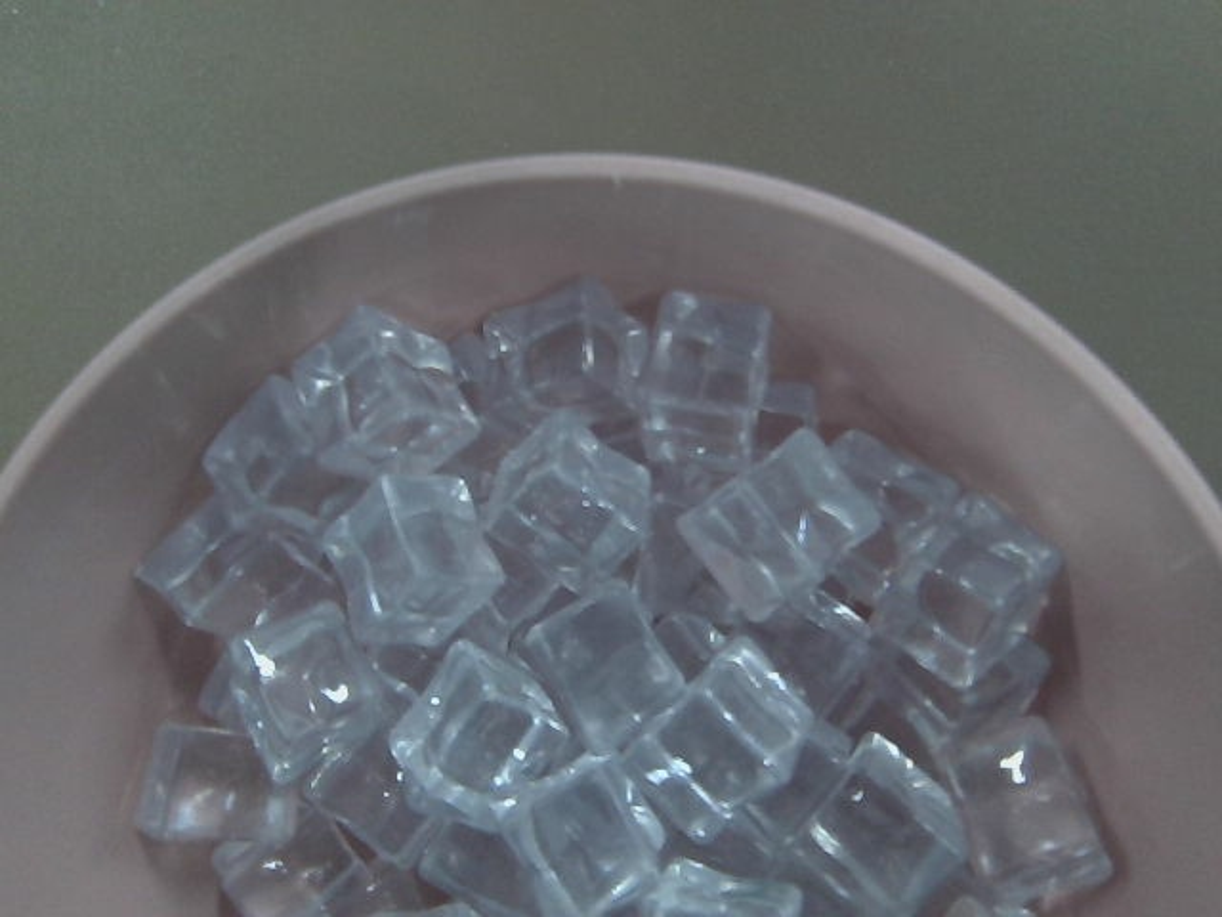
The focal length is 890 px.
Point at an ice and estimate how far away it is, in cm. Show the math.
Location: (409, 553)
Endpoints: (386, 476), (441, 641)
Apparent size = √((441 - 386)² + (641 - 476)²) = 174 px
Actual size ≈ 3.1 cm
Distance = focal length × actual size / apparent size = 890 × 3.1 / 174 = 15.9 cm
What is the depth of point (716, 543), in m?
0.156
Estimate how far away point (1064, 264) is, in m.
0.212
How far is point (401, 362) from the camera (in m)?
0.153
